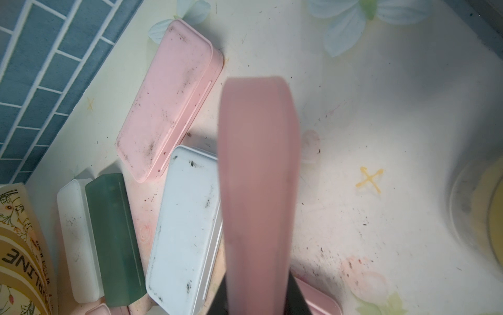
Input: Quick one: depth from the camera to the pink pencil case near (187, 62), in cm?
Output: 21.5
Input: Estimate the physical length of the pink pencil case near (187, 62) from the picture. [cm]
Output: 19.9
